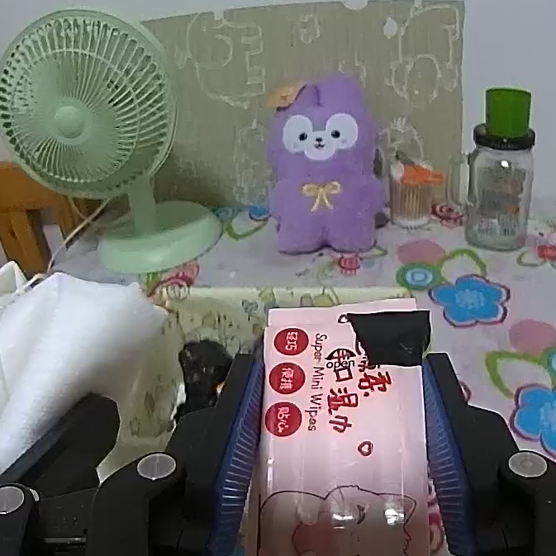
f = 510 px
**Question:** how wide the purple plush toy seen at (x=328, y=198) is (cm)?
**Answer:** 12.3 cm

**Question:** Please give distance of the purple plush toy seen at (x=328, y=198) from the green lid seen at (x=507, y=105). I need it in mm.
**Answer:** 228 mm

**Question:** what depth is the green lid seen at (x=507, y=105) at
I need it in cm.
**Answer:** 51.4 cm

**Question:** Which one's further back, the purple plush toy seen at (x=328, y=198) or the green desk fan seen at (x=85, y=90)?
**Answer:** the purple plush toy

